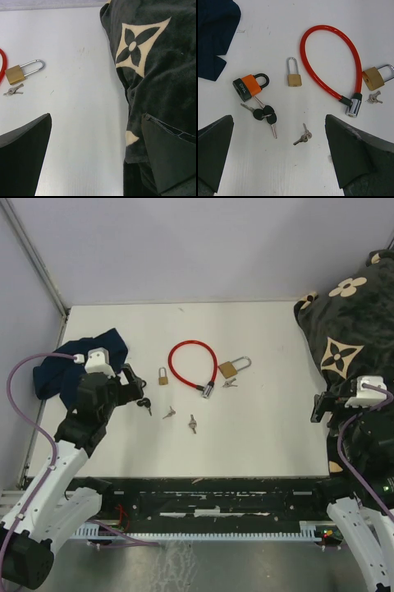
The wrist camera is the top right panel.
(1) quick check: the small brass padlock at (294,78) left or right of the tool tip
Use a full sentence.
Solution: To grasp the small brass padlock at (294,78), the jaws have to slide right.
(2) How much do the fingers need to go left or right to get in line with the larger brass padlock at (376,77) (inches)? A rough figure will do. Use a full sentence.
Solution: To line the gripper up with the larger brass padlock at (376,77), it needs to move 10 in to the right.
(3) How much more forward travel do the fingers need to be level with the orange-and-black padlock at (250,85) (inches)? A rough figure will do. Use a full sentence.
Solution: Ignoring sideways offset, the orange-and-black padlock at (250,85) is ahead of the fingertips along the approach axis by 5 in.
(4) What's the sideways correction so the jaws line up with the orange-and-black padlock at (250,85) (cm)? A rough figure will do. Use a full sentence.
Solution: For the fingers to line up with the orange-and-black padlock at (250,85), the hand should shift 6 cm to the left.
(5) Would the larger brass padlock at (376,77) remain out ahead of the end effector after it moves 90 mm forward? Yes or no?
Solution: Yes
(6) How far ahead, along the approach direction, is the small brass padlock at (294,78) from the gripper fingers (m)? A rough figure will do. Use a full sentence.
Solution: The forward distance from the fingertips along the approach axis to the small brass padlock at (294,78) is 0.18 m.
